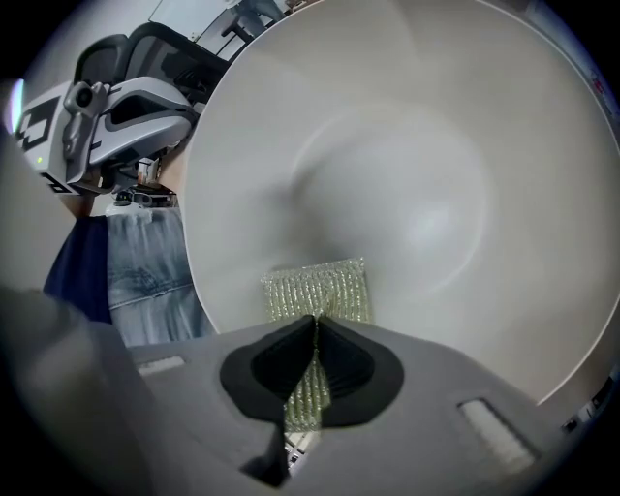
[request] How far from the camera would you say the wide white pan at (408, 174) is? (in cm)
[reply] About 10.0 centimetres.
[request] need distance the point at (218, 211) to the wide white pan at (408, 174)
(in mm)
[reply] About 168 millimetres.
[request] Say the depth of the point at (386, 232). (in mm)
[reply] About 112 millimetres.
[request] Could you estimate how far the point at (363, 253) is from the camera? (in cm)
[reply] About 12.4 centimetres.
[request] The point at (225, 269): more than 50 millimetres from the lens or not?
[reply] Yes.
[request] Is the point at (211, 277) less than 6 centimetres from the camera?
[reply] No.
